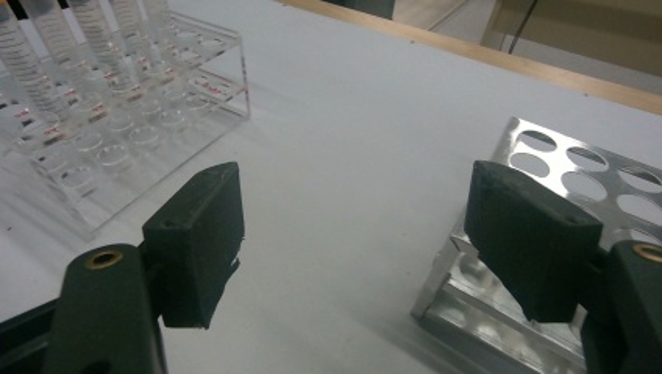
[request] What's the 3D distance the surface at [619, 321] to the metal rack at pixel [611, 209]? Give it in cm. Round it.
[reply] Around 10 cm.
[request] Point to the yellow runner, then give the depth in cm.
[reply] Not in frame.
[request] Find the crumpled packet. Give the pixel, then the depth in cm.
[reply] Not visible.
